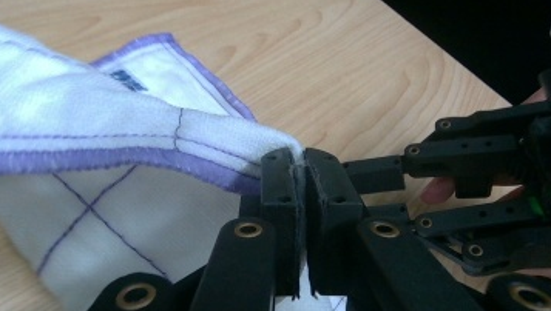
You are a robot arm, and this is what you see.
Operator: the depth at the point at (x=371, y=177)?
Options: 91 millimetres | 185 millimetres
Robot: 185 millimetres
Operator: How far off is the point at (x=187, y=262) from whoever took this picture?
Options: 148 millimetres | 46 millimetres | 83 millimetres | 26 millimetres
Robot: 148 millimetres
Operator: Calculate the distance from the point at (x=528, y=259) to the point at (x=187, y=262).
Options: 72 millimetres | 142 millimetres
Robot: 142 millimetres
